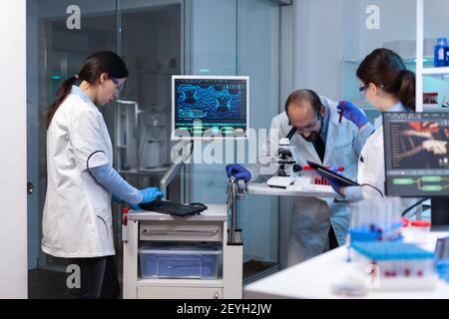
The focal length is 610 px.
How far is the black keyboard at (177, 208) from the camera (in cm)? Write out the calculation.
Edges: (139, 206), (205, 210)
Actual span ~ 32.8 cm
Span in the image = sqrt((205 - 139)**2 + (210 - 206)**2) = 66 px
Distance = focal length * actual span / span in the image = 610 * 32.8 / 66 = 303.2 cm
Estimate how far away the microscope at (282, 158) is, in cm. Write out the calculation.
Edges: (295, 127), (278, 187)
Actual span ~ 33.6 cm
Span in the image = sqrt((295 - 278)**2 + (187 - 127)**2) = 62 px
Distance = focal length * actual span / span in the image = 610 * 33.6 / 62 = 330.6 cm
